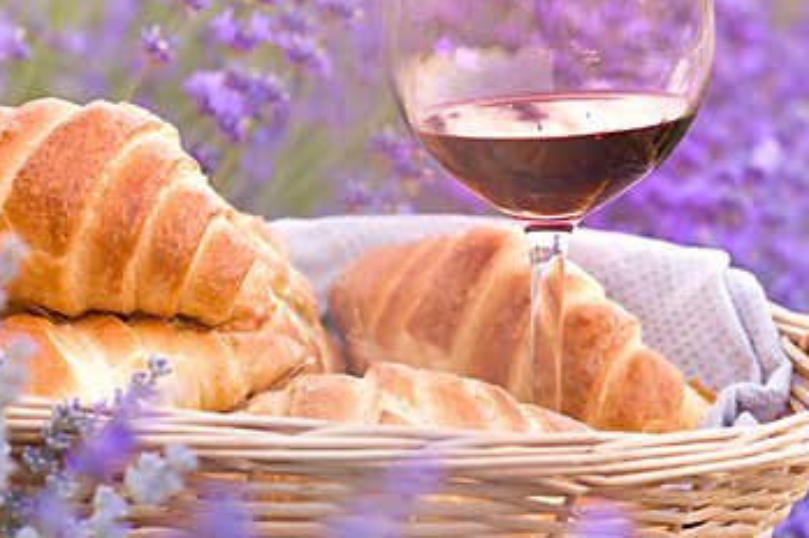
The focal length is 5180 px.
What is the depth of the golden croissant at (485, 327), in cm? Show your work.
Edges: (324, 301), (711, 400)
Actual size: about 11.2 cm
Size in pixels = sqrt((711 - 324)^2 + (400 - 301)^2) = 399 px
Distance = focal length * actual size / size in pixels = 5180 * 11.2 / 399 = 145.4 cm
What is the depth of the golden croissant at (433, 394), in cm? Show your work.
Edges: (247, 402), (583, 426)
Actual size: about 8.9 cm
Size in pixels = sqrt((583 - 247)^2 + (426 - 402)^2) = 337 px
Distance = focal length * actual size / size in pixels = 5180 * 8.9 / 337 = 136.8 cm
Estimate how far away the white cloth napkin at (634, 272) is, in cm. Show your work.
Edges: (269, 223), (788, 386)
Actual size: about 15.5 cm
Size in pixels = sqrt((788 - 269)^2 + (386 - 223)^2) = 544 px
Distance = focal length * actual size / size in pixels = 5180 * 15.5 / 544 = 147.6 cm
